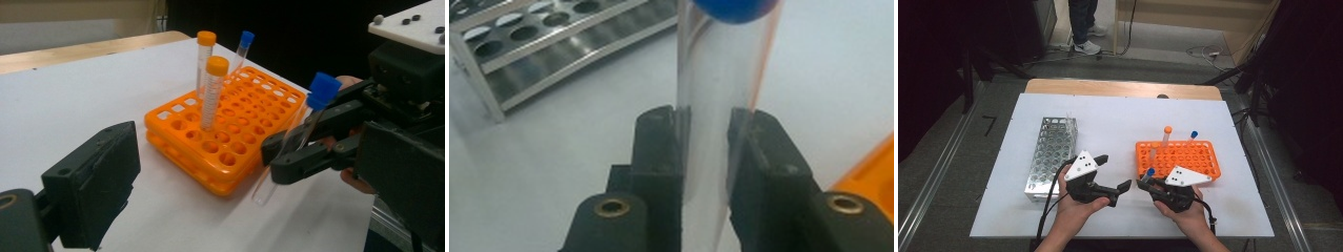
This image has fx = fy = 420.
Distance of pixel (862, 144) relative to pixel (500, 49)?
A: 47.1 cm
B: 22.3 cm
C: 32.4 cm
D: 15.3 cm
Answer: B
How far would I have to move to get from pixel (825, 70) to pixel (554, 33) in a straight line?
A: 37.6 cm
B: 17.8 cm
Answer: B
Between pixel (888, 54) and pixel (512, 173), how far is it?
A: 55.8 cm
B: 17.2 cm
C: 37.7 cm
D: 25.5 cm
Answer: D
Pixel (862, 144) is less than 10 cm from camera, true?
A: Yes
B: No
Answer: B
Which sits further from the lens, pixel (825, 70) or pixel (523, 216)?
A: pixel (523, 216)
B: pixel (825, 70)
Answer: B
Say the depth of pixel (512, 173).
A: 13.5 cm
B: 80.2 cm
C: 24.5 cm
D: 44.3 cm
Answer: C
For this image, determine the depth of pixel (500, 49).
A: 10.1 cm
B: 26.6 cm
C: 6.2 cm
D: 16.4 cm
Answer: B
